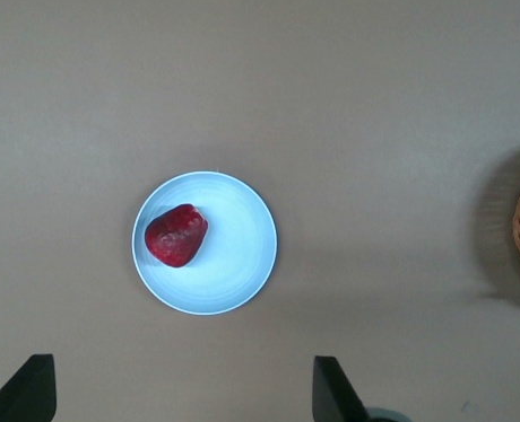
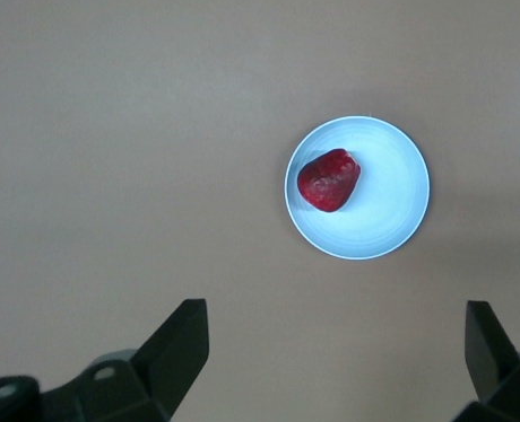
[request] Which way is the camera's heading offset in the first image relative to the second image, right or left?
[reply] Right.
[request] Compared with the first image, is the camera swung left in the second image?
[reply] Yes.
